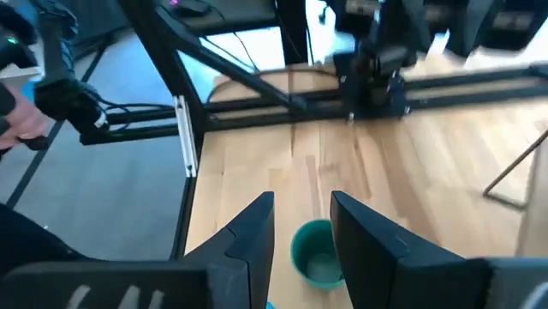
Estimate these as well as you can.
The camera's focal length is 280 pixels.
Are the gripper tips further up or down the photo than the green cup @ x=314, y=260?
up
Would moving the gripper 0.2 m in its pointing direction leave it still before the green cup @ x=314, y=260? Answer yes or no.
yes
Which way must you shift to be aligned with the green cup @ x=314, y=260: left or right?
right
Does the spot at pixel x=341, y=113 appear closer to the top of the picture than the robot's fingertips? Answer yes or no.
yes
